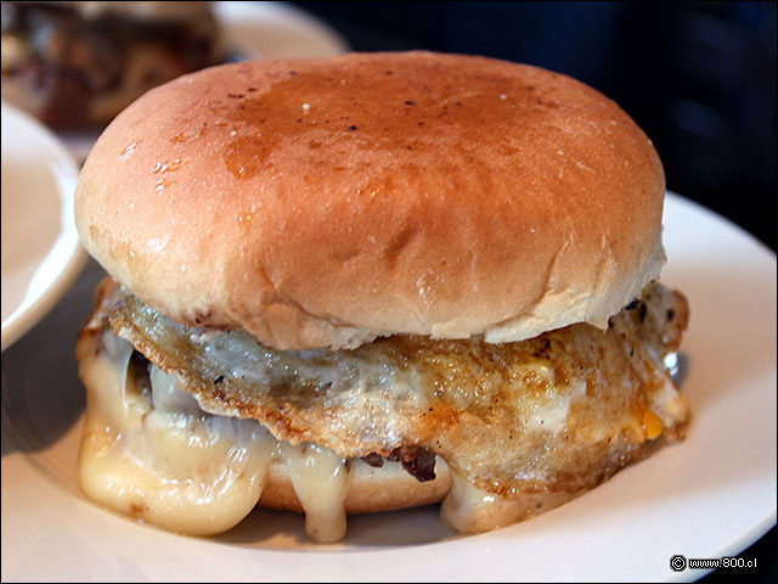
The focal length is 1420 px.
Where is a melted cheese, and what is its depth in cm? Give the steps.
Pixel: (221, 460)
Edges: (86, 431), (557, 504)
Span in the image = √((557 − 86)² + (504 − 431)²) = 477 px
True span ≈ 9.5 cm
Distance from the camera = focal length × true span / span in the image = 1420 × 9.5 / 477 = 28.3 cm
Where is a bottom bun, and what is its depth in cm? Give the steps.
Pixel: (364, 488)
Edges: (264, 490), (449, 486)
Span in the image = √((449 − 264)² + (490 − 486)²) = 185 px
True span ≈ 3.7 cm
Distance from the camera = focal length × true span / span in the image = 1420 × 3.7 / 185 = 28.4 cm
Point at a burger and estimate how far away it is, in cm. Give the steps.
Pixel: (372, 296)
Edges: (90, 315), (678, 296)
Span in the image = √((678 − 90)² + (315 − 296)²) = 588 px
True span ≈ 11.5 cm
Distance from the camera = focal length × true span / span in the image = 1420 × 11.5 / 588 = 27.8 cm
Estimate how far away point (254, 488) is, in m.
0.282
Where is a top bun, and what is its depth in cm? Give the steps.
Pixel: (377, 198)
Edges: (75, 198), (659, 203)
Span in the image = √((659 − 75)² + (203 − 198)²) = 584 px
True span ≈ 11.0 cm
Distance from the camera = focal length × true span / span in the image = 1420 × 11.0 / 584 = 26.7 cm
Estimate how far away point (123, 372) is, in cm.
29.7
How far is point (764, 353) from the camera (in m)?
0.331
